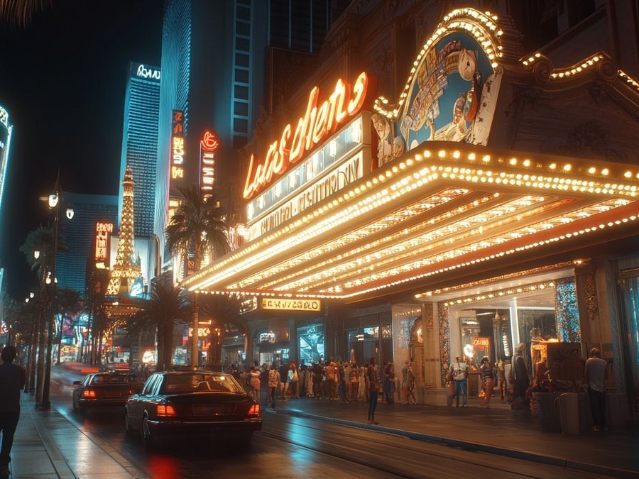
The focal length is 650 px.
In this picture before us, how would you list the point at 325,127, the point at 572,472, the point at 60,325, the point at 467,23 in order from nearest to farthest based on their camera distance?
the point at 572,472
the point at 467,23
the point at 325,127
the point at 60,325

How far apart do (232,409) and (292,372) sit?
19074 mm

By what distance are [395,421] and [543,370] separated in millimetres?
4441

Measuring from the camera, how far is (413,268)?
876 inches

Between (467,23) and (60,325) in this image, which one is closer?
(467,23)

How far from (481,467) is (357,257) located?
9485mm

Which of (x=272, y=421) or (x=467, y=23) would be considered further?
(x=272, y=421)

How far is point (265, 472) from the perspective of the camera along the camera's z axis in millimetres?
9873

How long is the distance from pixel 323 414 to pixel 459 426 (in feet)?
19.6

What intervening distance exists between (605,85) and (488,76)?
8.63 ft

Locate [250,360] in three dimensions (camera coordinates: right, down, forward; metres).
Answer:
(-4.67, 8.18, 43.61)

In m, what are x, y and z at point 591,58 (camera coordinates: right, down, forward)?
(5.13, -3.42, 12.40)

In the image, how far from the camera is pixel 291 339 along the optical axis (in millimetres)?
37346

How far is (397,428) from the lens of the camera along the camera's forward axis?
16179 mm

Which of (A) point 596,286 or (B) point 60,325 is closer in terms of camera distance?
(A) point 596,286

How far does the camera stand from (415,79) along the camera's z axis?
14245mm

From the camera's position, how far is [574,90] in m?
12.1

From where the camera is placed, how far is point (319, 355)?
3439 centimetres

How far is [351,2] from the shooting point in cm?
2995

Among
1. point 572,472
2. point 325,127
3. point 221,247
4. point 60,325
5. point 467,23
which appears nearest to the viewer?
point 572,472

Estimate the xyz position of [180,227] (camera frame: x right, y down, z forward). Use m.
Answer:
(-7.42, -0.64, 34.51)

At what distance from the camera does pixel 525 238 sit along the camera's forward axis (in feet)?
56.8

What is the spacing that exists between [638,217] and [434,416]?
27.3 feet
